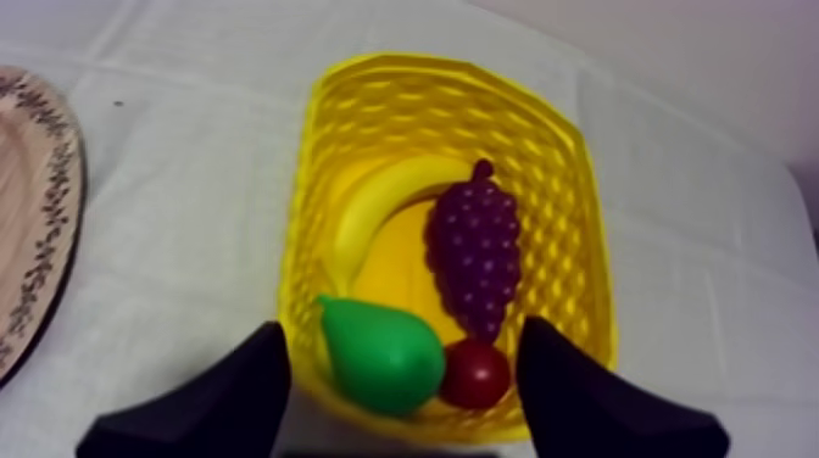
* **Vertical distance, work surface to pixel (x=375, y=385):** 9.6cm
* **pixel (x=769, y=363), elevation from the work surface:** 0.0cm
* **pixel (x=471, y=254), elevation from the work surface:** 3.9cm
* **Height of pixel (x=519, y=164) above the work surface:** 4.7cm
